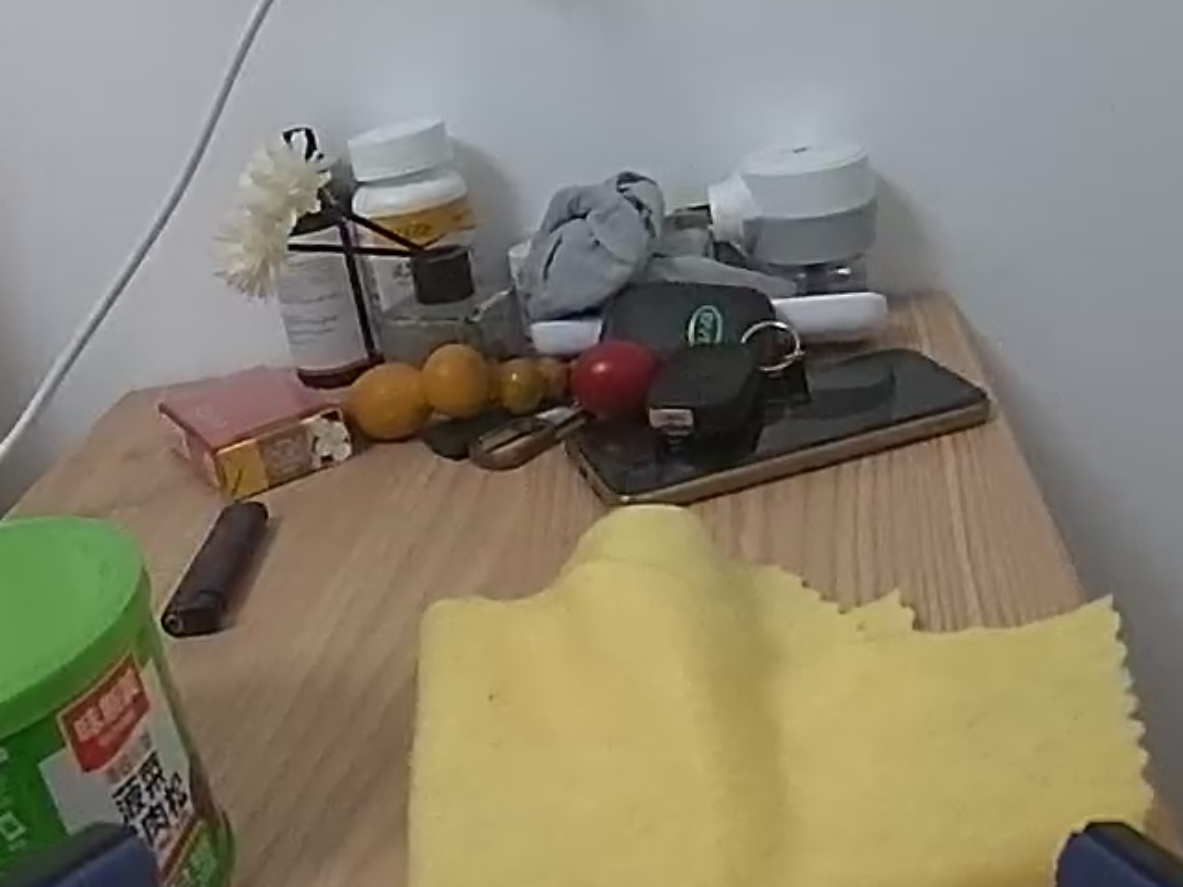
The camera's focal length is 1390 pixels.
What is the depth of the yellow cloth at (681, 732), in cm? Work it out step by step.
Actual span ≈ 16.2 cm
Edge pixels: (415, 738), (1137, 724)
Span in pixels = √((1137 − 415)² + (738 − 724)²) = 722 px
Distance = focal length × actual span / span in pixels = 1390 × 16.2 / 722 = 31.2 cm
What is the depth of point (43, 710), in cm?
24.9
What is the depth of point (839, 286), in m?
0.565
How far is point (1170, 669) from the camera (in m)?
0.674
